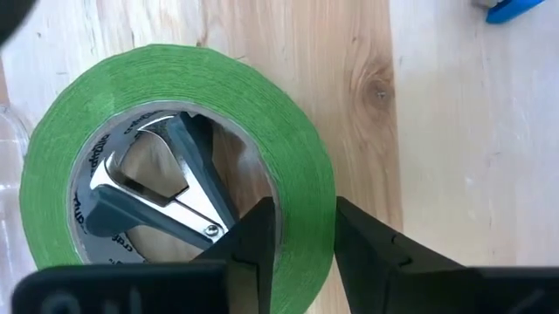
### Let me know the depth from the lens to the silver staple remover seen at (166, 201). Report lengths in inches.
4.2 in

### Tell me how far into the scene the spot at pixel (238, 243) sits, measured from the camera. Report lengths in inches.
2.7 in

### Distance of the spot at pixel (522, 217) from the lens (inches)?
4.5 in

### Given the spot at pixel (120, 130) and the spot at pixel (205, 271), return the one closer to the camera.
the spot at pixel (205, 271)

